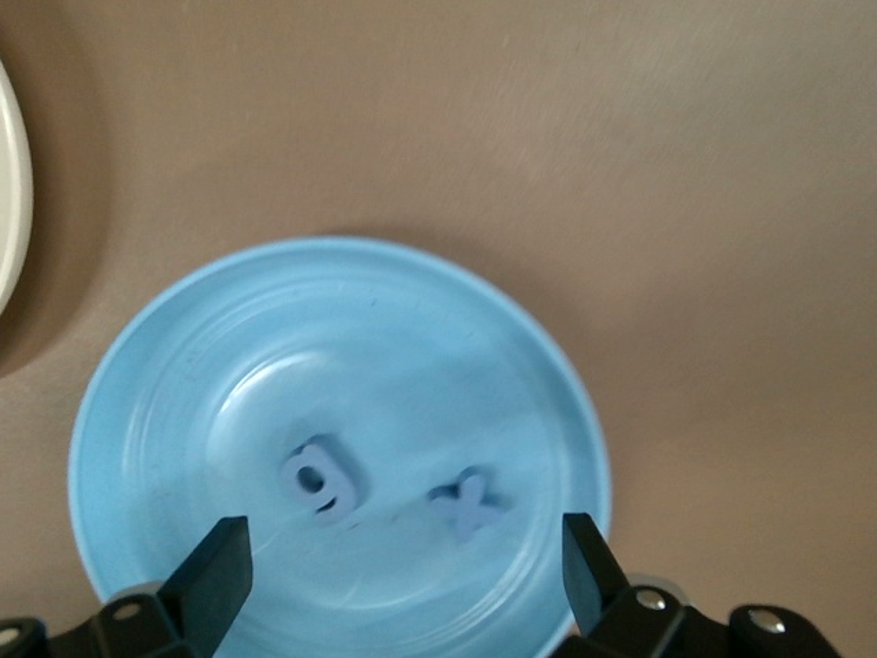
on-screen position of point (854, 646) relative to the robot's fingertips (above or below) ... below
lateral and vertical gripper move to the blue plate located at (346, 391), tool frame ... 3 centimetres left; 3 centimetres up
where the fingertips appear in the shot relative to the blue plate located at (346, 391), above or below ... below
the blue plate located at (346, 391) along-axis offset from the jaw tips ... 5 centimetres
